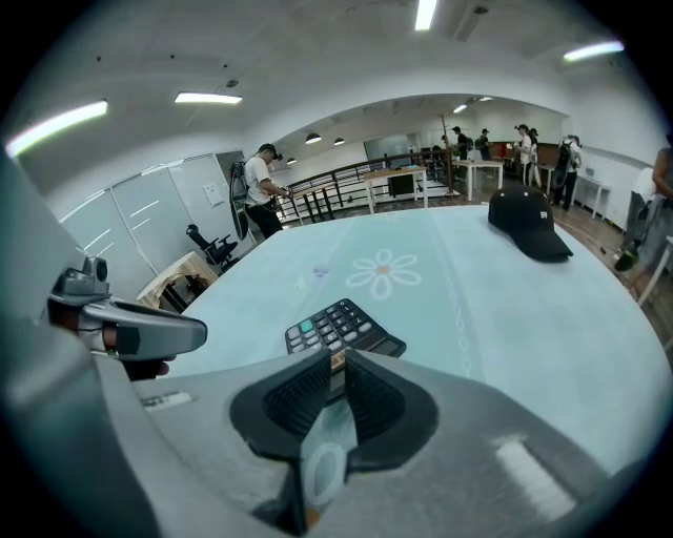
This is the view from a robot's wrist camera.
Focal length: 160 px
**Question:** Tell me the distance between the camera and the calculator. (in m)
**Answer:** 0.204 m

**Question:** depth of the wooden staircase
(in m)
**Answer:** not in view

